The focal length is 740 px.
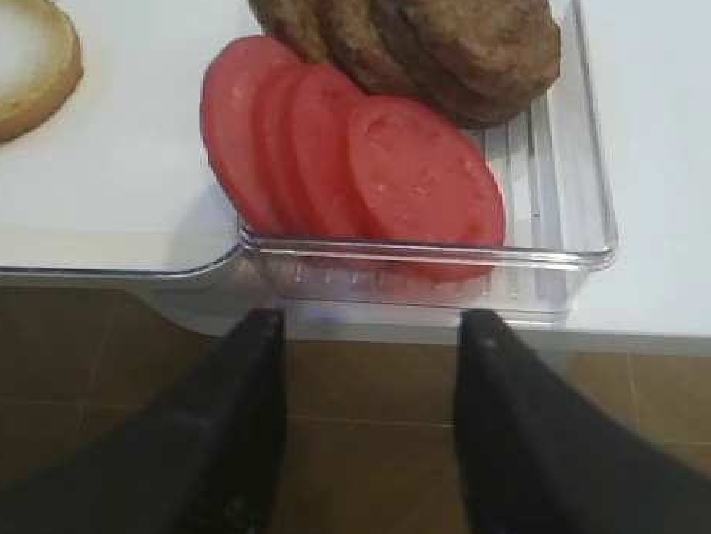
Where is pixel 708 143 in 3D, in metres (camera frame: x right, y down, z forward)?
(0.165, -0.058, 0.344)

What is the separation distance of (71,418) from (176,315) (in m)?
0.93

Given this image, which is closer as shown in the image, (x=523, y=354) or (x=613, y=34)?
(x=523, y=354)

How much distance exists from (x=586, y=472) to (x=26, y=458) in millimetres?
1179

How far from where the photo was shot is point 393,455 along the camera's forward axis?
1108mm

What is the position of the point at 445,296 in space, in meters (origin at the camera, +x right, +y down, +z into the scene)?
(0.035, 0.011, 0.289)

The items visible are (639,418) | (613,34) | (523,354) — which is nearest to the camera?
(523,354)

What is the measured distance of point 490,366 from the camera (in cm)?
9.7

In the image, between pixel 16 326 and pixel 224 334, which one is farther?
pixel 16 326

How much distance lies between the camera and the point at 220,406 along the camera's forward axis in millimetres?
87

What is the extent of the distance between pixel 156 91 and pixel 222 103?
0.12m

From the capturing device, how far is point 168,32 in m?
0.39

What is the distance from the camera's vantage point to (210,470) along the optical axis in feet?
0.24

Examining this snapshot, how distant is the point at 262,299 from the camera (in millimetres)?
302

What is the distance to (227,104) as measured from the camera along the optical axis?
0.26m

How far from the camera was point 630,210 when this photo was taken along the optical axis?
0.32 meters

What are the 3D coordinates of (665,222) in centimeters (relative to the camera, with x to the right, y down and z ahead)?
(13.4, -1.9, 32.1)

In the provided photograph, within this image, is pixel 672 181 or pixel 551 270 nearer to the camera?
pixel 551 270

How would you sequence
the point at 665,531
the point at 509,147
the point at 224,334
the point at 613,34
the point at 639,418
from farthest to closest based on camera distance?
the point at 639,418 > the point at 613,34 > the point at 509,147 > the point at 224,334 > the point at 665,531

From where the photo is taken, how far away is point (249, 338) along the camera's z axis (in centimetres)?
10.5

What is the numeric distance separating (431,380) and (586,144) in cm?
88.8

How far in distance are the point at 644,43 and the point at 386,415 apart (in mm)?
838

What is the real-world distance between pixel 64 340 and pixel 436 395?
590 mm
